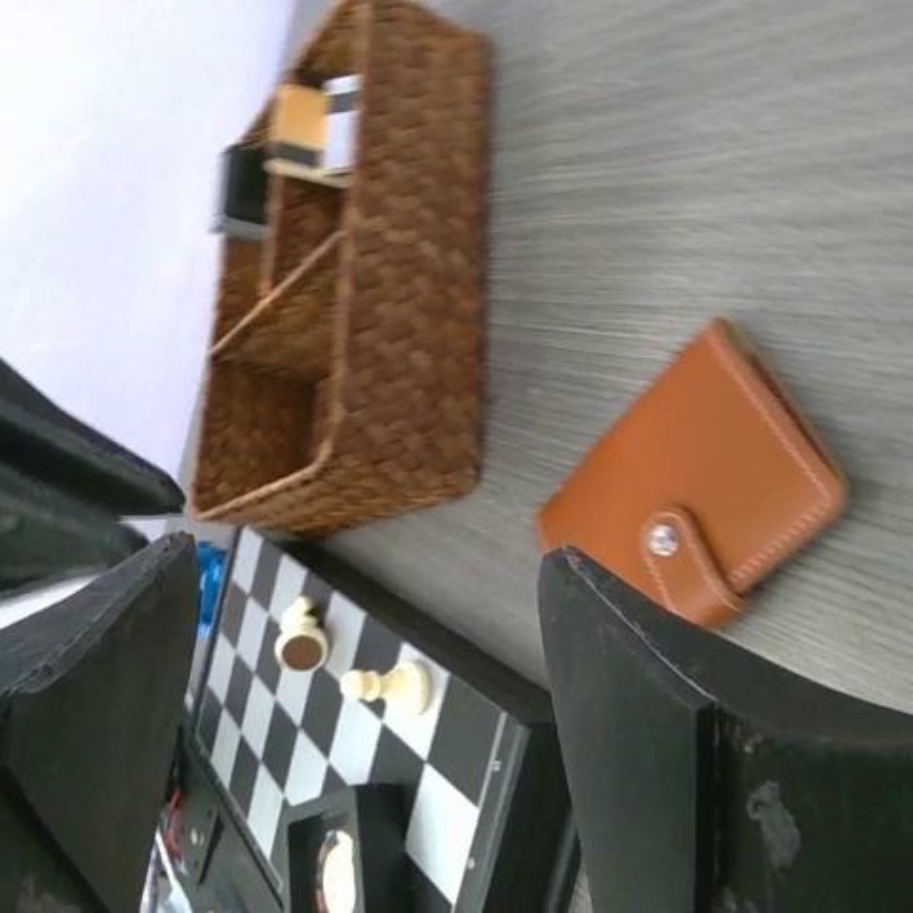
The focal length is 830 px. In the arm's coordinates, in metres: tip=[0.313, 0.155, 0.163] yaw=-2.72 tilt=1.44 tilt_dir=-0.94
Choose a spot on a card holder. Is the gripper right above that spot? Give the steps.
Card holder: at (708, 485)
Where the gripper would land: (845, 647)
Offset right in the image ≈ -0.021 m
Offset up in the image ≈ 0.051 m
Image right, in the arm's axes = (cos(yaw), sin(yaw)) = (cos(-2.72), sin(-2.72)) = (-0.912, -0.409)
Image up, in the arm's axes = (-sin(yaw), cos(yaw)) = (0.409, -0.912)
Move = offset right · image right + offset up · image up = -0.021 · (-0.912, -0.409) + 0.051 · (0.409, -0.912) = (0.040, -0.038) m
Goal = tip + move = (0.313, 0.155) + (0.040, -0.038) = (0.353, 0.117) m
Distance to move = √(0.040² + (-0.038)²) = 0.055 m
Lined up (within 0.02 m)? 0.055 ≥ 0.02, so no
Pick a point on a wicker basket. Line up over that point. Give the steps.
Wicker basket: at (337, 447)
Where the gripper would land: (845, 647)
Offset right in the image ≈ -0.151 m
Offset up in the image ≈ 0.103 m
Image right, in the arm's axes = (cos(yaw), sin(yaw)) = (cos(-2.72), sin(-2.72)) = (-0.912, -0.409)
Image up, in the arm's axes = (-sin(yaw), cos(yaw)) = (0.409, -0.912)
Move = offset right · image right + offset up · image up = -0.151 · (-0.912, -0.409) + 0.103 · (0.409, -0.912) = (0.180, -0.032) m
Goal = tip + move = (0.313, 0.155) + (0.180, -0.032) = (0.493, 0.123) m
Distance to move = √(0.180² + (-0.032)²) = 0.183 m
Lined up already (within 0.02 m)? 0.183 ≥ 0.02, so no
